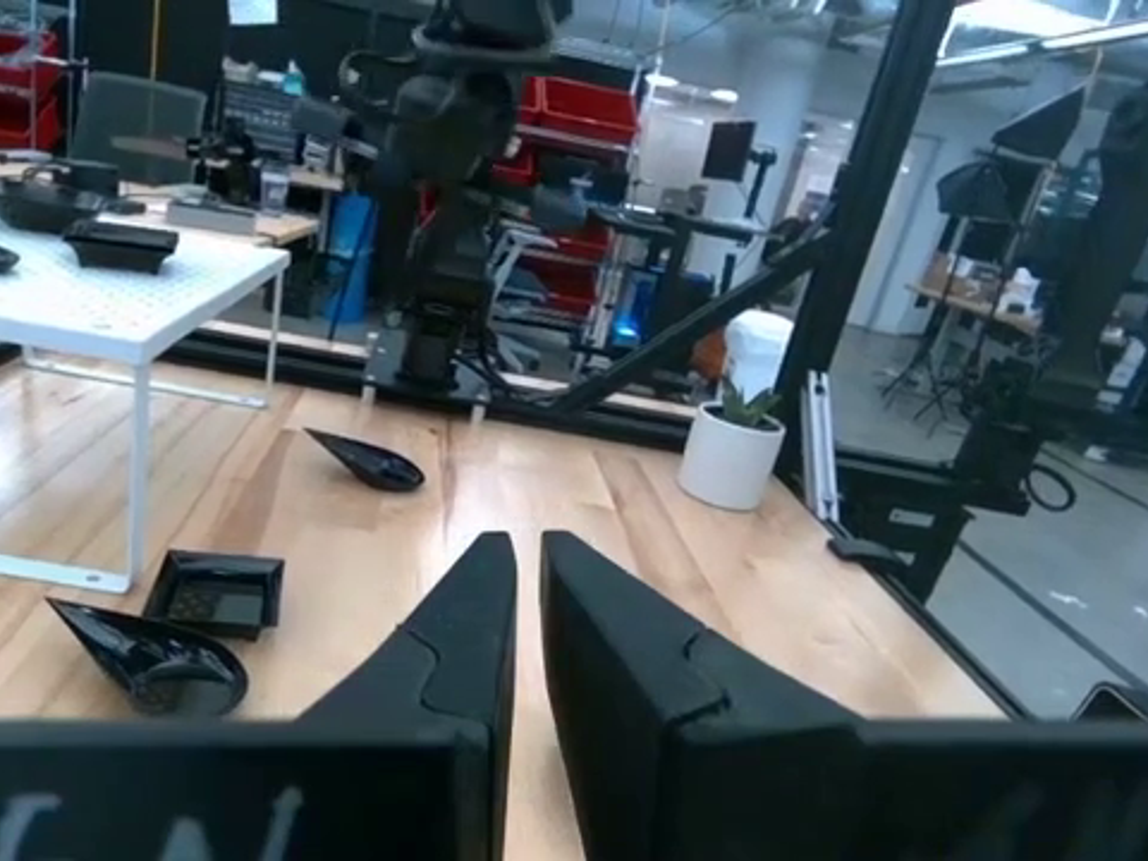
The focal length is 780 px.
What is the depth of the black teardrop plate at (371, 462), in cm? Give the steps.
Real size ≈ 8.5 cm
Opposite edges: (319, 444), (421, 485)
Apparent size = √((421 - 319)² + (485 - 444)²) = 110 px
Distance from the camera = focal length × real size / apparent size = 780 × 8.5 / 110 = 60.3 cm
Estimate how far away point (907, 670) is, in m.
0.473
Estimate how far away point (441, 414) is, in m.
0.751
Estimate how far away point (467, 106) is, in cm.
42.3
